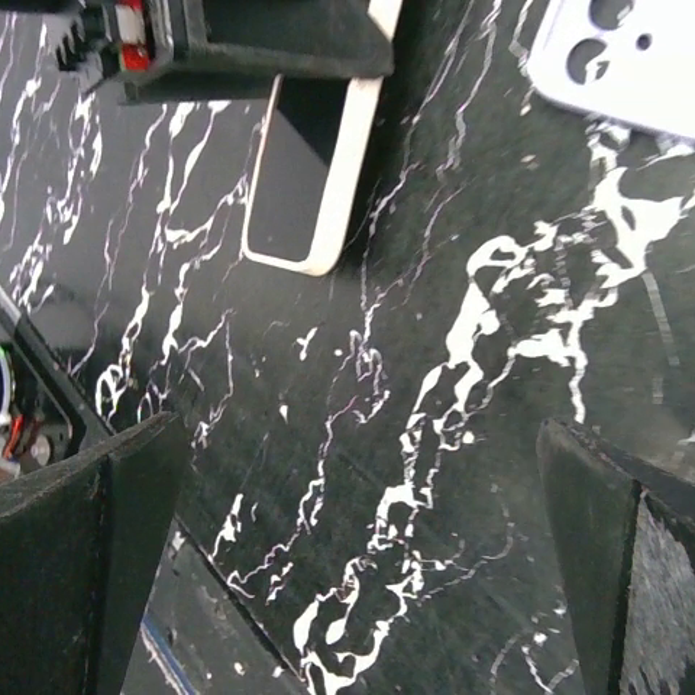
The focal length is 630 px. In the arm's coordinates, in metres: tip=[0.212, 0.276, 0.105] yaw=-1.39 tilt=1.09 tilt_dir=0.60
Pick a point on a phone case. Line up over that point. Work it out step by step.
Phone case: pixel (669, 65)
Spot straight below the gripper: (526, 417)
Gap right in the picture ≈ 0.053 m
Gap up in the picture ≈ 0.108 m
Picture right, in the arm's axes = (cos(yaw), sin(yaw)) = (cos(-1.39), sin(-1.39)) = (0.180, -0.984)
Picture up, in the arm's axes = (-sin(yaw), cos(yaw)) = (0.984, 0.180)
Move = gap right * picture right + gap up * picture up = 0.053 * (0.180, -0.984) + 0.108 * (0.984, 0.180) = (0.116, -0.033) m
Goal = tip + move = (0.212, 0.276) + (0.116, -0.033) = (0.328, 0.243) m
Length of the move = sqrt(0.116^2 + (-0.033)^2) = 0.121 m
Already lined up (within 0.02 m)? 0.121 >= 0.02, so no
